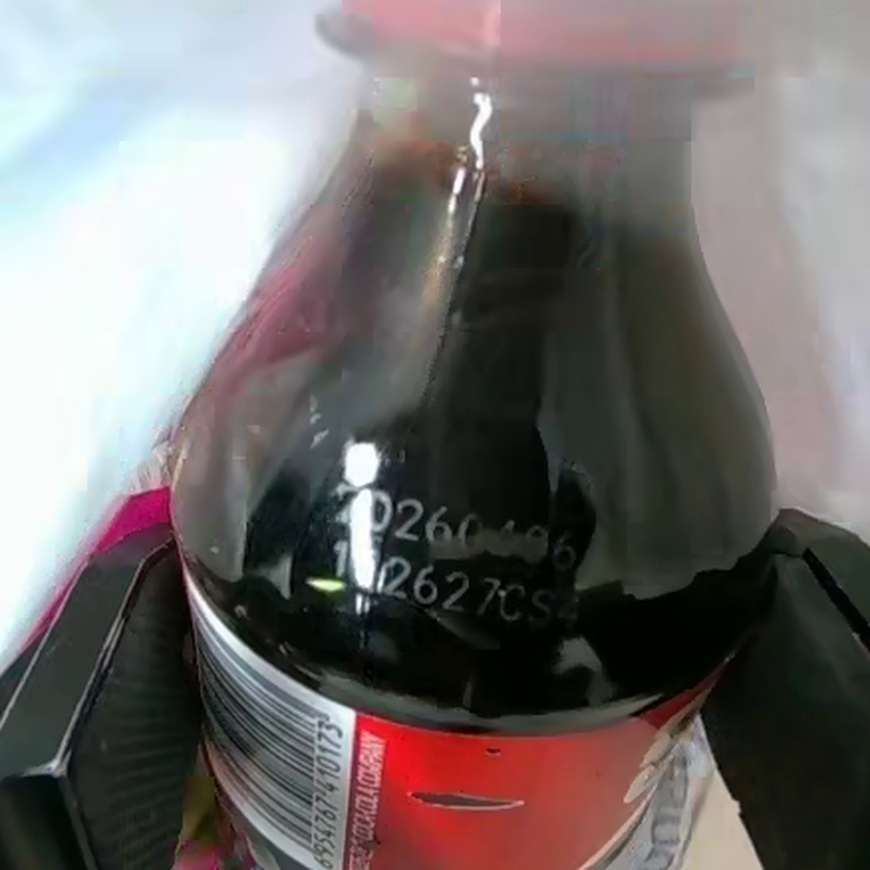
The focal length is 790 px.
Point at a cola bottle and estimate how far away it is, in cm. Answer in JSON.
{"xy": [521, 624], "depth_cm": 6.0}
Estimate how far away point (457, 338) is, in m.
0.061
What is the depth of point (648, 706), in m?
0.065
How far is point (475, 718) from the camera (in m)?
0.061
